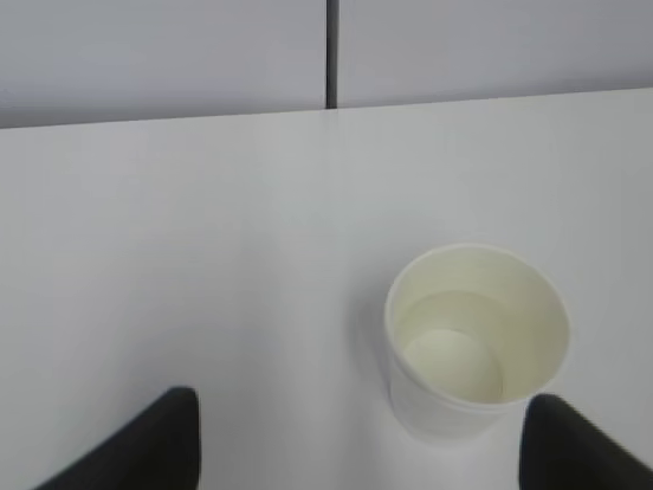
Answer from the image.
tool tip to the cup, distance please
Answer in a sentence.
The cup is 7.1 in away.
